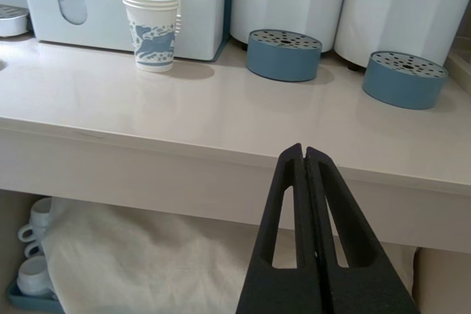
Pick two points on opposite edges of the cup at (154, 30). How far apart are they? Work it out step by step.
Real span: about 5.9 cm
Edges: (130, 30), (175, 30)
Span in pixels = 175 - 130 = 45 px
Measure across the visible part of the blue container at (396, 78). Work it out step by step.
Real span: about 11.3 cm
Edges: (366, 70), (440, 90)
Span in pixels = sqrt((440 - 366)^2 + (90 - 70)^2) = 77 px
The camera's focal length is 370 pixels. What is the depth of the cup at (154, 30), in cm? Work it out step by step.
Distance = focal length * real span / span in pixels = 370 * 5.9 / 45 = 48.5 cm
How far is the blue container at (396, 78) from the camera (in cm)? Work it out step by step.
Distance = focal length * real span / span in pixels = 370 * 11.3 / 77 = 54.3 cm
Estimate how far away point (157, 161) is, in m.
0.39
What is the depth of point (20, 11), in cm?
60.5
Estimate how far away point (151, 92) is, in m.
0.47
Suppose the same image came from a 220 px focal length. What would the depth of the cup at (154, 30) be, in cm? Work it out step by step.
Distance = focal length * real span / span in pixels = 220 * 5.9 / 45 = 28.8 cm
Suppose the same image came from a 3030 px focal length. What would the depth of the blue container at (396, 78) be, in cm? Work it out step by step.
Distance = focal length * real span / span in pixels = 3030 * 11.3 / 77 = 444.7 cm
